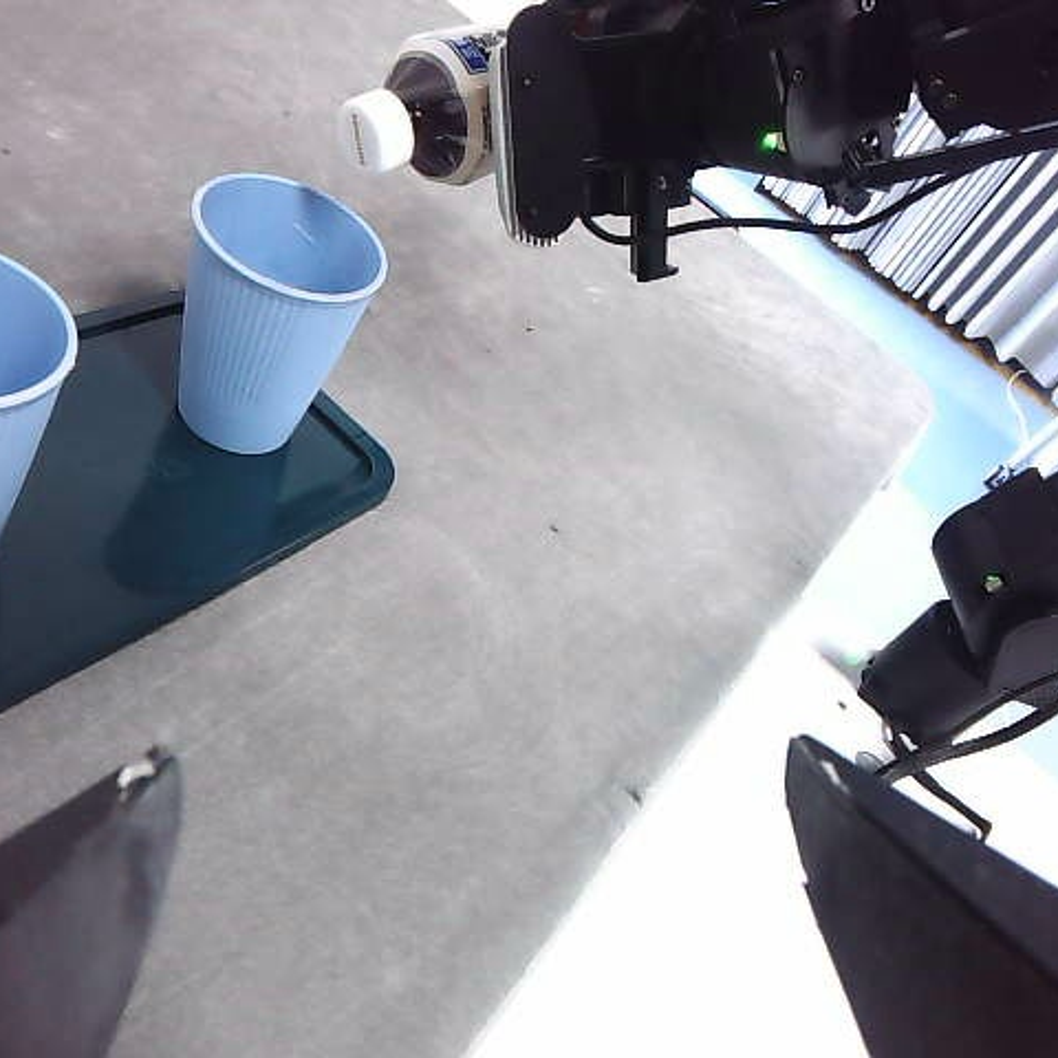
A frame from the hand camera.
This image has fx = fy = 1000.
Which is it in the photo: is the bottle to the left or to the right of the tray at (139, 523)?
right
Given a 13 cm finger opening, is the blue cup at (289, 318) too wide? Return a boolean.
false
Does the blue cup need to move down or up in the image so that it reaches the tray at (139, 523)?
down
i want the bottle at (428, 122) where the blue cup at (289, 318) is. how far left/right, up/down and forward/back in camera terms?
left 6.0 cm, down 5.9 cm and forward 5.2 cm
